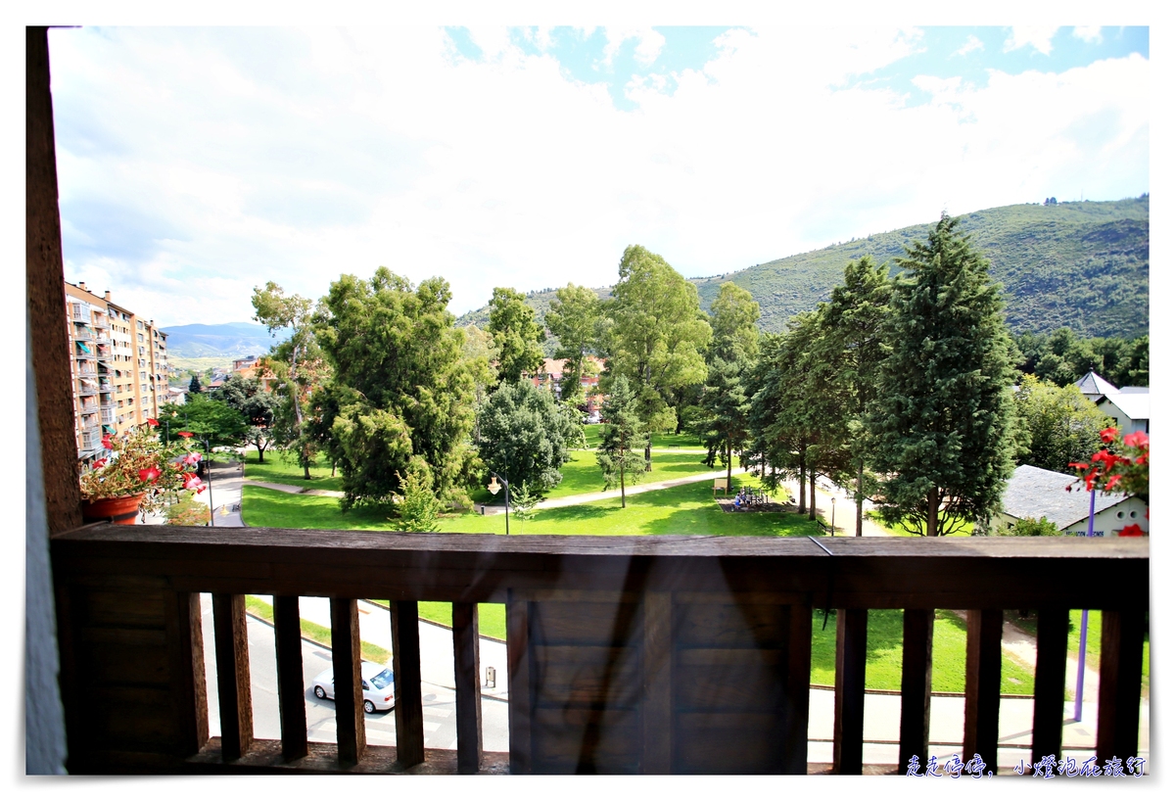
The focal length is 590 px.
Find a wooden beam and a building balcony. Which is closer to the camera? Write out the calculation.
Wooden beam: pixel (46, 290), depth ~ 130.3 cm
Building balcony: pixel (569, 647), depth ~ 115.3 cm
Comparison: 115.3 < 130.3
Closer to the camera: building balcony
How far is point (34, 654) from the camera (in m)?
1.276
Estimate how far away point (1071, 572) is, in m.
1.129
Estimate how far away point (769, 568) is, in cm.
111.5
